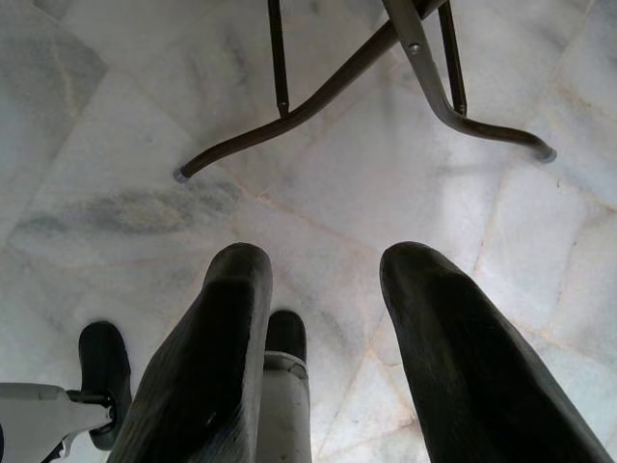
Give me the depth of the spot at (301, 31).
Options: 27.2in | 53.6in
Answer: 27.2in
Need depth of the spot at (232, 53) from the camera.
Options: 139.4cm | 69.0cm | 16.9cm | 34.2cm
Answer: 69.0cm
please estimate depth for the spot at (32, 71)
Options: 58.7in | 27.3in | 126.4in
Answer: 27.3in
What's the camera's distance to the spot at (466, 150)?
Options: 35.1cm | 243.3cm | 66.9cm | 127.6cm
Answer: 66.9cm
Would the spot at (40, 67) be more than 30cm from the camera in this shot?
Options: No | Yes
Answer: Yes
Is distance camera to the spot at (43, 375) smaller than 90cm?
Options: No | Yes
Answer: Yes
